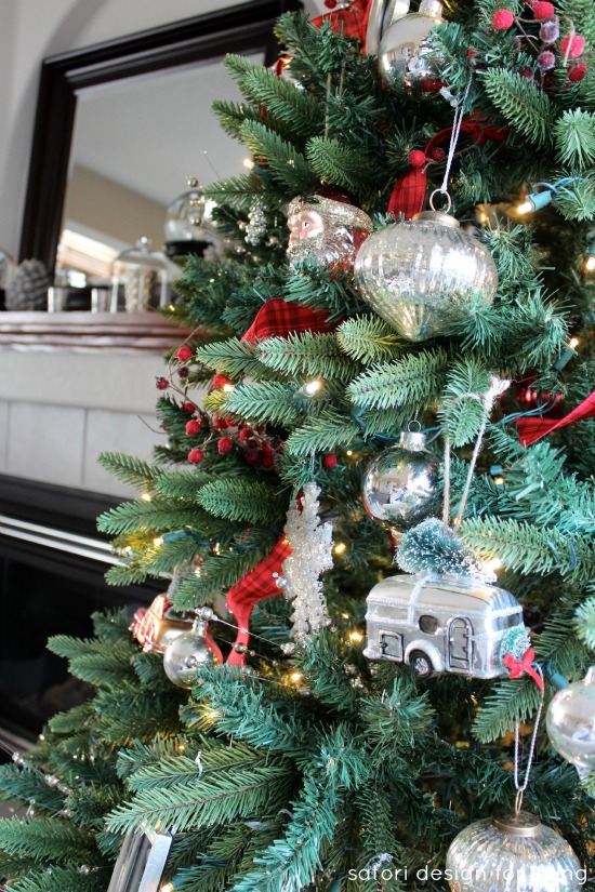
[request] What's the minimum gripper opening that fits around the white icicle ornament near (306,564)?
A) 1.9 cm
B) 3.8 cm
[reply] B
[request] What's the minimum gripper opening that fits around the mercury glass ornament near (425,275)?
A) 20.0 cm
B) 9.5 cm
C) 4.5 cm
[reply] B
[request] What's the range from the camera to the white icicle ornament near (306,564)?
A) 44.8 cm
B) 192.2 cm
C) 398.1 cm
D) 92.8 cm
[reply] D
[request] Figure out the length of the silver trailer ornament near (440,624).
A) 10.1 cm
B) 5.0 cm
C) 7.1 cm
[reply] A
